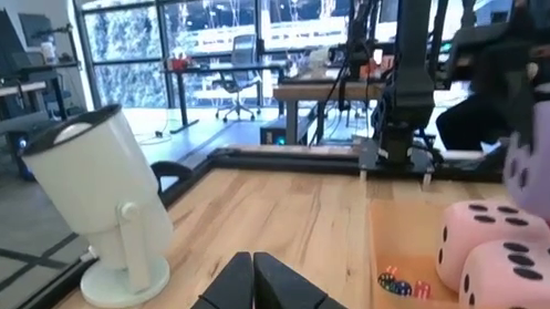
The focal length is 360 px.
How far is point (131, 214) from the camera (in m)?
0.344
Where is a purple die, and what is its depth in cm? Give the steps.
Location: (538, 174)
Opposite edges: (538, 103), (538, 215)
Size in the image = 215 - 103 = 112 px
Actual size ~ 8.3 cm
Depth = focal length * actual size / size in the image = 360 * 8.3 / 112 = 26.7 cm
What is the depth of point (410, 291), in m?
0.359
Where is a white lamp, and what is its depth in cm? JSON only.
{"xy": [85, 161], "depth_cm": 32.2}
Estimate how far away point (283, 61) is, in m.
4.266
